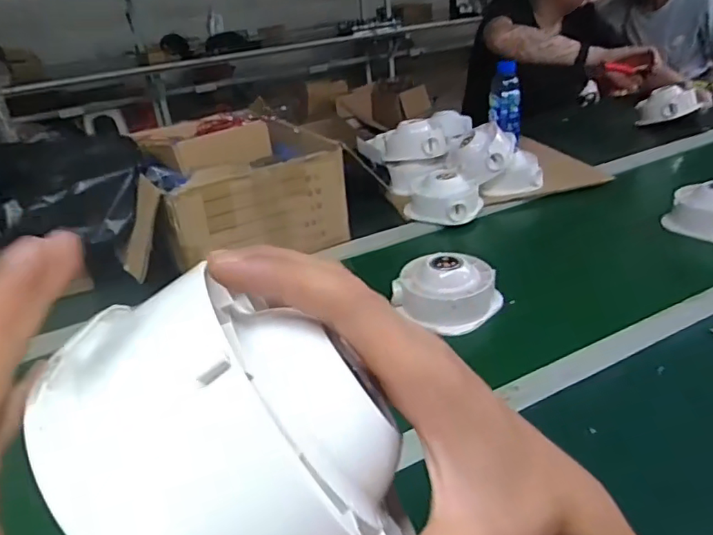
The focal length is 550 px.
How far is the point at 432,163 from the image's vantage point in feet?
3.758

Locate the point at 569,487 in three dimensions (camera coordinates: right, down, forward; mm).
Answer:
(79, 82, 204)

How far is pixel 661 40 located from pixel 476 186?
1516 mm

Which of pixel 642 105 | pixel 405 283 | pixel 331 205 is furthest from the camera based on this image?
pixel 642 105

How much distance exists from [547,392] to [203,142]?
26.12 inches

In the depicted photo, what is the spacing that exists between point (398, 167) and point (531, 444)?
1.011 metres

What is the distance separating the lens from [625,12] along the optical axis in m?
2.044

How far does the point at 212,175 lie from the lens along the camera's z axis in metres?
0.808

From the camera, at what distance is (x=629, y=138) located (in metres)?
1.335

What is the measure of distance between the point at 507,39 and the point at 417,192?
2.112 ft

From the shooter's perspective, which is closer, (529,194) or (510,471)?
(510,471)

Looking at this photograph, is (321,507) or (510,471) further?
(510,471)

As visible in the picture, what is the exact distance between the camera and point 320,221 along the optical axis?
91.9 cm

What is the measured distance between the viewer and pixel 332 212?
92.7cm

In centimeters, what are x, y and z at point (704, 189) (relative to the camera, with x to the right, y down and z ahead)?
(56.8, -12.8, 89.6)

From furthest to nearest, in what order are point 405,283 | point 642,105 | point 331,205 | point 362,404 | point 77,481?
1. point 642,105
2. point 331,205
3. point 405,283
4. point 362,404
5. point 77,481

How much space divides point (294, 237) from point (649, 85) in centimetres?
133.6

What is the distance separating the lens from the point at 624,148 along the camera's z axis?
4.312 ft

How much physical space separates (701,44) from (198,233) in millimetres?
2004

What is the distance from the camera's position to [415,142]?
1.111 m

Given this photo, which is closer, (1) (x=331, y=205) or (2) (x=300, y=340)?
(2) (x=300, y=340)

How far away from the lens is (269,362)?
0.165 m

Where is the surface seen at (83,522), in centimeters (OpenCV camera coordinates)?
(-6.2, 5.8, 12.5)
